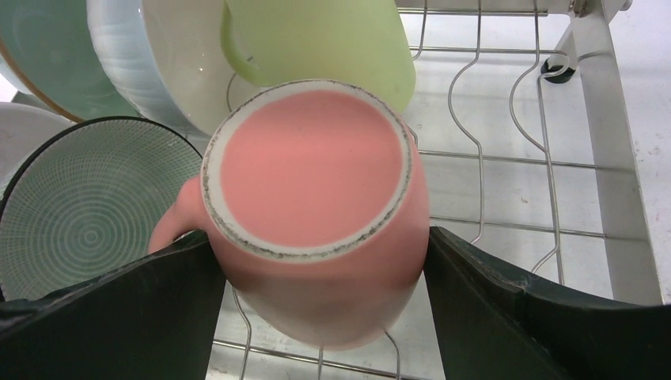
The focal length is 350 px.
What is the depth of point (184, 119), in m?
0.179
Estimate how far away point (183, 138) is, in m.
0.185
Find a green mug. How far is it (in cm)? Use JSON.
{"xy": [331, 39], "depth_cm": 15.6}
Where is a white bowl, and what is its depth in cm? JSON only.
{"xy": [154, 36], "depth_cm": 15.6}
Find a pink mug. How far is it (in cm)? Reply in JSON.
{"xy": [306, 197], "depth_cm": 9.4}
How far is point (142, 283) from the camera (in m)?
0.080
